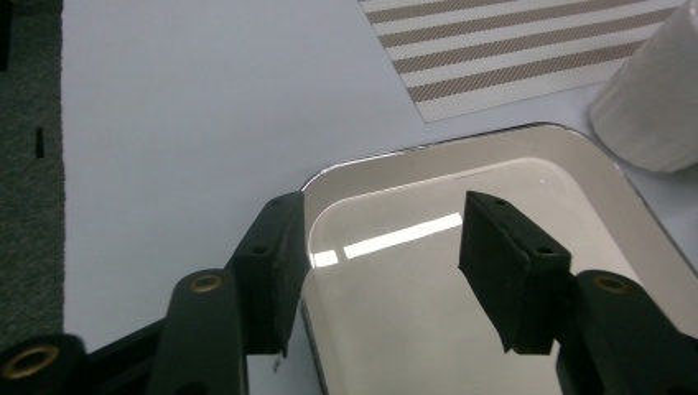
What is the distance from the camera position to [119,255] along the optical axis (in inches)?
6.02

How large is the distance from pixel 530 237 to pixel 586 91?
19.3 centimetres

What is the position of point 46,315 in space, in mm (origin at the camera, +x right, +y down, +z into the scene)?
(-639, 248, 748)

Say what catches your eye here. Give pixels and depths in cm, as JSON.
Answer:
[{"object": "square tray", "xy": [529, 157], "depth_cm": 18.1}]

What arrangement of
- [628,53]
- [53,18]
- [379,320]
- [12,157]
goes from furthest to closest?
[53,18]
[12,157]
[628,53]
[379,320]

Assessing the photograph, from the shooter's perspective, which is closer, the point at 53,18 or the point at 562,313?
the point at 562,313

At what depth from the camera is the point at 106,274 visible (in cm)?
14.9

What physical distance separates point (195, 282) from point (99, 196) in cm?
12.9

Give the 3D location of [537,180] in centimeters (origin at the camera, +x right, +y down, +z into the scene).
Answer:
(9.6, -0.9, 18.1)

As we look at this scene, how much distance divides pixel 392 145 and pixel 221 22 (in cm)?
13.5

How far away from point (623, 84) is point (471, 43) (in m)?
0.088

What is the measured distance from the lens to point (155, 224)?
0.161 metres

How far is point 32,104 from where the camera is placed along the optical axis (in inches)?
38.46

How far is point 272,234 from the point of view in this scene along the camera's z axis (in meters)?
0.079

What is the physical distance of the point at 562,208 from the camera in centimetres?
17.6

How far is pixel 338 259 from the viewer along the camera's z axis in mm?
156

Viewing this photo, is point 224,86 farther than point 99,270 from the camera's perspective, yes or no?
Yes

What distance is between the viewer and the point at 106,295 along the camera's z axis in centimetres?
14.5
